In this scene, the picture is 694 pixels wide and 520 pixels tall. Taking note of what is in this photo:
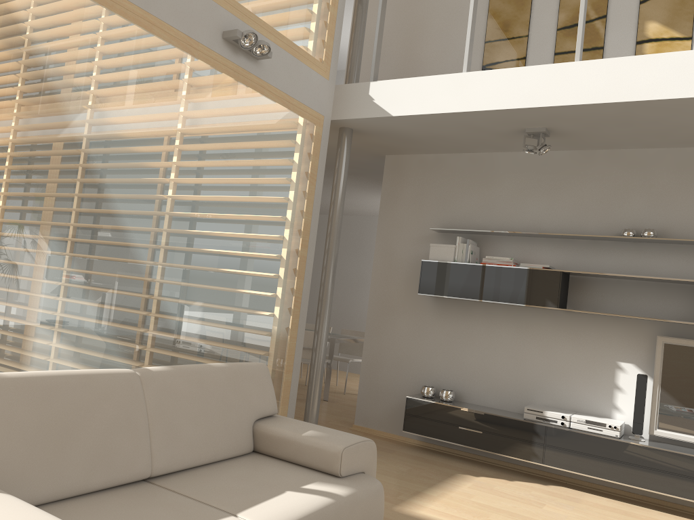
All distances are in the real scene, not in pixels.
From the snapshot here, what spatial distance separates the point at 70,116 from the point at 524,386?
155 inches

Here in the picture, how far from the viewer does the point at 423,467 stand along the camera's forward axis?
15.4 feet

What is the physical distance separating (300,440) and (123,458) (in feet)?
2.78

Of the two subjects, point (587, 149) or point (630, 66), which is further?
point (587, 149)

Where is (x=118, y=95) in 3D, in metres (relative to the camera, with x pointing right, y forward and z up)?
(-1.24, 3.25, 0.89)

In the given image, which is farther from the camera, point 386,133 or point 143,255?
point 386,133

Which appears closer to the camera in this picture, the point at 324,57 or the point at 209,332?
the point at 209,332

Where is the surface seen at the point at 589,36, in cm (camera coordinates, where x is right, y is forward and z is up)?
(205, 508, 189)

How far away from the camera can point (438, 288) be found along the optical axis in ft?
17.1

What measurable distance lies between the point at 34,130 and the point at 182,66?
3.46 feet

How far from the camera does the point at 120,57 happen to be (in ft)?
10.6

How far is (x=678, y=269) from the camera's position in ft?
14.9

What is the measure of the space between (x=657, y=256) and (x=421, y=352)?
212 cm

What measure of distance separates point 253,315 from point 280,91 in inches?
65.2

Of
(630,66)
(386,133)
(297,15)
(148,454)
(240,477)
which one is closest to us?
(148,454)

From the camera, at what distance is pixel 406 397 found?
5.56 metres

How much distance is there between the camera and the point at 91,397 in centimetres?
226

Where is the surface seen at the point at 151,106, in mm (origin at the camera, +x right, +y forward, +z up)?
(-1119, 3438, 878)

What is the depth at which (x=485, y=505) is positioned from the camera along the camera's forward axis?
3.95m

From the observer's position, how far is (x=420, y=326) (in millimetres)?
5570

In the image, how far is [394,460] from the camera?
4.80m

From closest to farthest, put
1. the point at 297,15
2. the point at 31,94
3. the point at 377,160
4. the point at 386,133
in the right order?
the point at 31,94, the point at 297,15, the point at 386,133, the point at 377,160

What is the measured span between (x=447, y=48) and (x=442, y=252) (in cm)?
203
